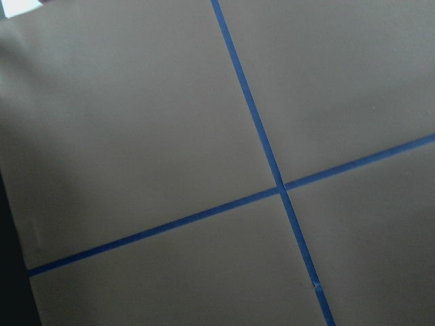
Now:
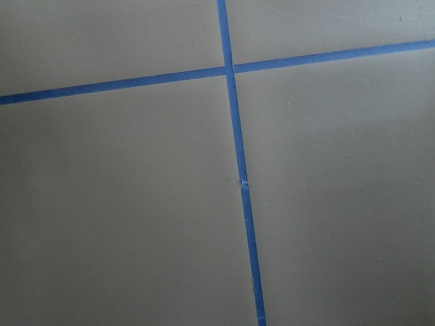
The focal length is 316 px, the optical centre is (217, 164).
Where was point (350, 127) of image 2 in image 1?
[404, 218]
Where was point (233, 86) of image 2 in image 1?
[288, 201]
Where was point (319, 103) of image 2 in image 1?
[369, 202]
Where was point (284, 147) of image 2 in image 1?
[346, 246]
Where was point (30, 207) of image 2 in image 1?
out of view
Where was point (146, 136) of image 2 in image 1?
[222, 257]
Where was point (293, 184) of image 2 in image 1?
[363, 279]
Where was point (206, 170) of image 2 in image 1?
[279, 279]
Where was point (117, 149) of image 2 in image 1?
[201, 272]
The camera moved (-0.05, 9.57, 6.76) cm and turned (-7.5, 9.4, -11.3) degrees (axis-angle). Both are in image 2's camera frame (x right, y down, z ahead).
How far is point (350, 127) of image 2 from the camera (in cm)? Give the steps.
Same point in image 1: (404, 218)
Lens distortion: small
Corrected for the turn = (404, 218) rotated by (7.5, -9.4, 11.3) degrees = (328, 201)
Shift in y = 201 − 127 = 74 px
Pixels from centre = 201 − 164 = 37 px
Depth = (focal length × move down − pixels from centre × move ahead) / shift = (316 × 9.57 − 37 × 6.76) / 74 = (3024.12 − 250.12) / 74 = 2774 / 74 = 37.5 cm
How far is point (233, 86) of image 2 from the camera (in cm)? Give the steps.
Same point in image 1: (288, 201)
Lens distortion: small
Corrected for the turn = (288, 201) rotated by (7.5, -9.4, 11.3) degrees = (231, 167)
Shift in y = 167 − 86 = 81 px
Pixels from centre = 167 − 164 = 3 px
Depth = (focal length × move down − pixels from centre × move ahead) / shift = (316 × 9.57 − 3 × 6.76) / 81 = (3024.12 − 20.28) / 81 = 3003.84 / 81 = 37.1 cm
